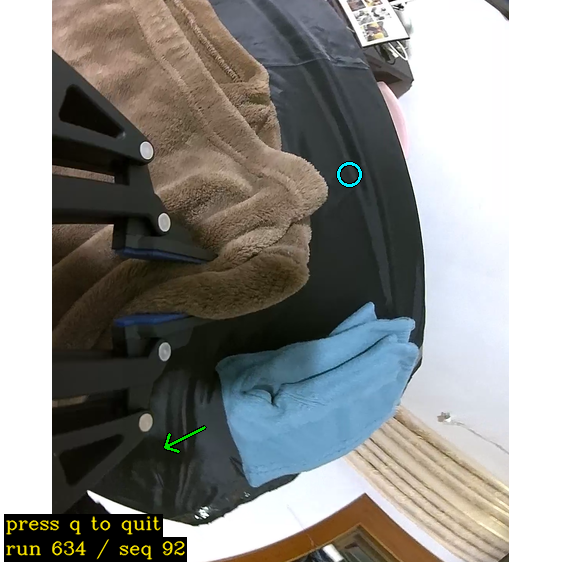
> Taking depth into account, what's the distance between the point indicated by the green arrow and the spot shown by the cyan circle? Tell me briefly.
Somewhere around 40.0 centimeters.
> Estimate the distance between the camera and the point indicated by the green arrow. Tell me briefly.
Close to 22.2 centimeters.
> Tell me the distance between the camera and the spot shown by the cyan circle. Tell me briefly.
It's roughly 24.3 centimeters from the lens.
